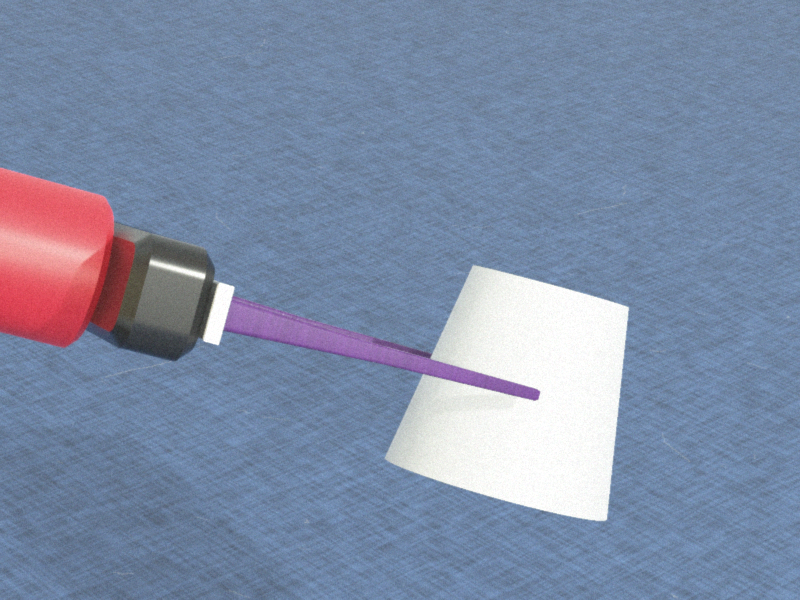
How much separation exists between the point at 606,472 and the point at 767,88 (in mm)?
881

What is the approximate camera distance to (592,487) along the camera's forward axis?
32.05 inches

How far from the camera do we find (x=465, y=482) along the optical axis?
79.9cm

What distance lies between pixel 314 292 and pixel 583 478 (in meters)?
0.501

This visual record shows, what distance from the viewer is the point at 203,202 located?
1.406m

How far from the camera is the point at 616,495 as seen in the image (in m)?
1.093

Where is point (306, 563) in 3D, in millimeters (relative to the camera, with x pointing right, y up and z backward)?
(-43, -122, -1023)

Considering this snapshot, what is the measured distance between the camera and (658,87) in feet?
5.394

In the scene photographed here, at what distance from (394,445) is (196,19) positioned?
3.165ft

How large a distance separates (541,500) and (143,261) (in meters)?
0.176

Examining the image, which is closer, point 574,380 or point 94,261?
point 94,261

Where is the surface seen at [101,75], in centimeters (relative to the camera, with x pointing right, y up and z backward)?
(-21.7, 16.3, -161.3)

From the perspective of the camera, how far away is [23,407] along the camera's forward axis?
1.148 metres

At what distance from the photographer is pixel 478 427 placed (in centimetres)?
80.2

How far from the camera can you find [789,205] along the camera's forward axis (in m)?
1.446

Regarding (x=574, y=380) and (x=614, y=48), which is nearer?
(x=574, y=380)

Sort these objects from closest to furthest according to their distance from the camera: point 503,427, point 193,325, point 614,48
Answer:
point 193,325 → point 503,427 → point 614,48

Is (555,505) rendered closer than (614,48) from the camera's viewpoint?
Yes

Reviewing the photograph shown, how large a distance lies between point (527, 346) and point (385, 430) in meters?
0.346

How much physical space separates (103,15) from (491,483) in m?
1.021

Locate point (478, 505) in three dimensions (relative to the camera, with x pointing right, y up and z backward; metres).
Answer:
(0.038, -0.100, -1.078)

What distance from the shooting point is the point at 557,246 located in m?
1.368

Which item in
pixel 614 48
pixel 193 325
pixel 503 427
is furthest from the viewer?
pixel 614 48
